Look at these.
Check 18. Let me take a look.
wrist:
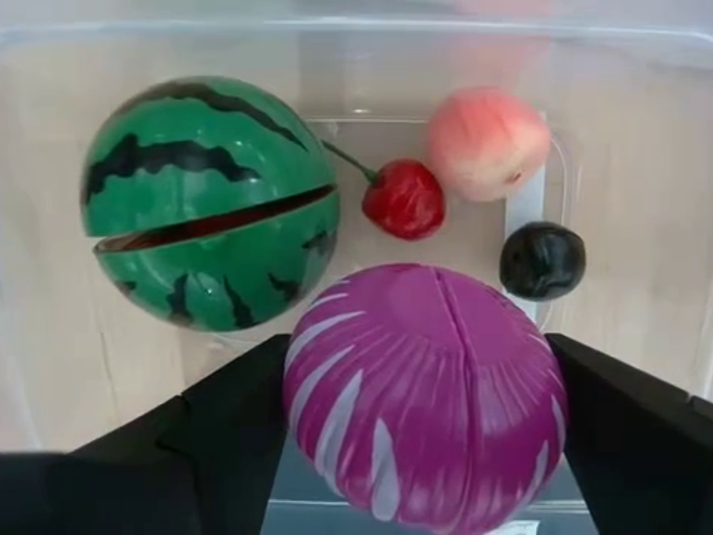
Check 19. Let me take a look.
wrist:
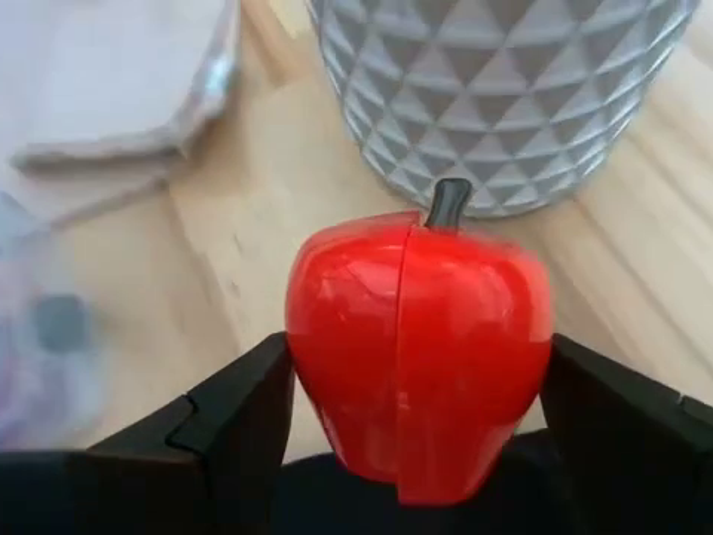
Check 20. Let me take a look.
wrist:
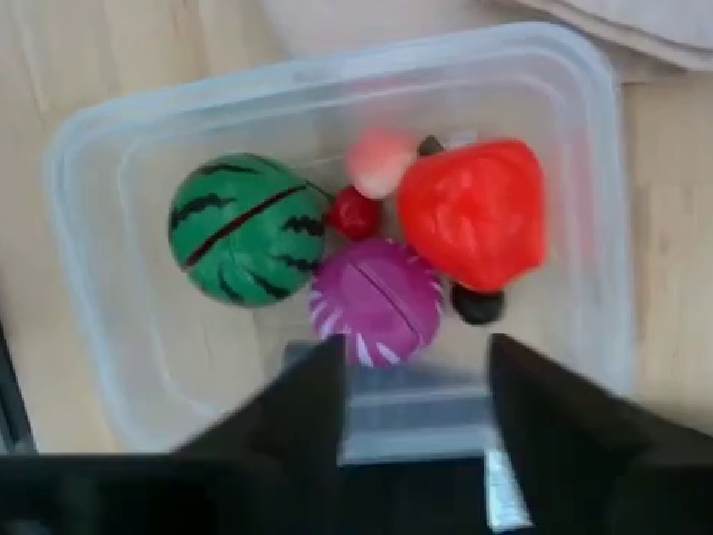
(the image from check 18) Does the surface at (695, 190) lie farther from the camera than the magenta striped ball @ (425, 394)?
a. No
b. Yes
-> b
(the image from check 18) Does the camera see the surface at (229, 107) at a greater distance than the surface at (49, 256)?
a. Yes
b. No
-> b
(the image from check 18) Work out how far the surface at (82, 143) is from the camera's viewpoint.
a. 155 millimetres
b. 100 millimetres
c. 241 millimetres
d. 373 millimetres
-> a
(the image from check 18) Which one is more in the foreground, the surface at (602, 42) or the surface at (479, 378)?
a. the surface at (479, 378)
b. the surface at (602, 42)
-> a
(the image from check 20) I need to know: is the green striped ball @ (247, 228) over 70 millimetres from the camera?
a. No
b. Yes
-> b
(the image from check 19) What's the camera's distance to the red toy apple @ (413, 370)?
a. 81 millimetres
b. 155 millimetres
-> a
